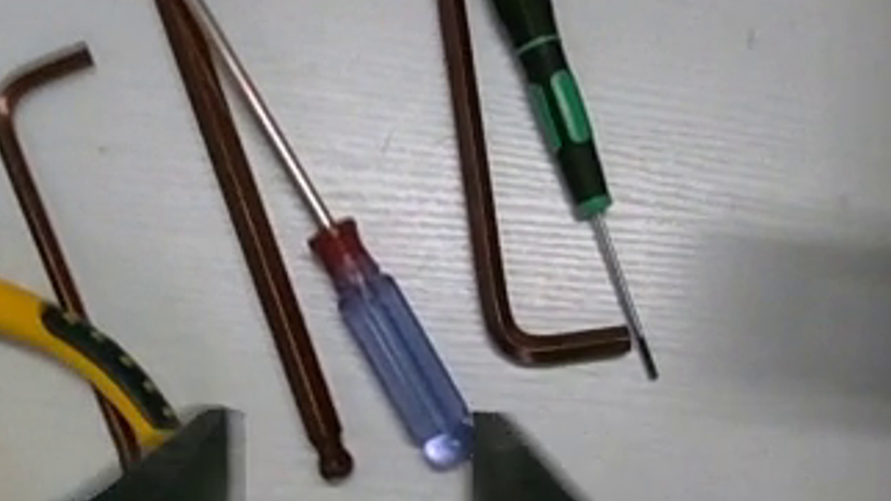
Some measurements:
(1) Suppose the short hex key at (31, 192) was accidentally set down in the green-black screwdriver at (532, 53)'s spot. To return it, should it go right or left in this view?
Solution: left
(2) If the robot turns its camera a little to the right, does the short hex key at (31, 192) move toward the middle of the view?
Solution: no
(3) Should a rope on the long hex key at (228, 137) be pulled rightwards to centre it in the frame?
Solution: yes
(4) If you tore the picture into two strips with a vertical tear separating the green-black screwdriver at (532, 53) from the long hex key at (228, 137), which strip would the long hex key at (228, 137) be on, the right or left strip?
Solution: left
